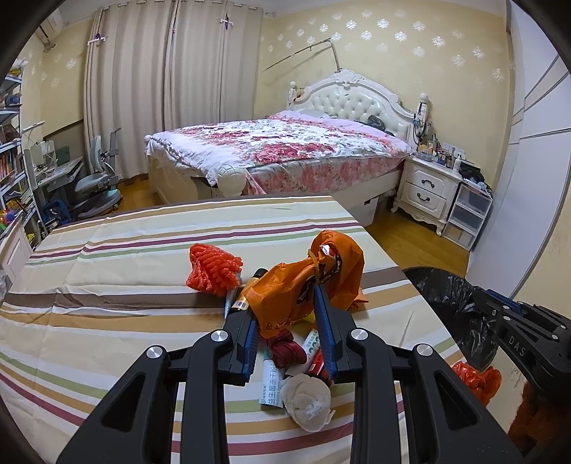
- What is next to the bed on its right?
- A white nightstand
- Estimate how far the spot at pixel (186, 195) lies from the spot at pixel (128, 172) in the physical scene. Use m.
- 1.99 meters
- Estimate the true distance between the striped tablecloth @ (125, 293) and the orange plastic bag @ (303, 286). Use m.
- 0.26 meters
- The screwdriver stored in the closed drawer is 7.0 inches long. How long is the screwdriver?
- The screwdriver is 7.0 inches long.
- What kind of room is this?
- It is a bedroom with a table covered by a striped cloth in the foreground.
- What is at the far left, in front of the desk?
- An office chair
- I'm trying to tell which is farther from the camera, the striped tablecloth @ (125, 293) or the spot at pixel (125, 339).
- The striped tablecloth @ (125, 293)
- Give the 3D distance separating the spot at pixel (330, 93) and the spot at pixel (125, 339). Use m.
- 2.85 meters
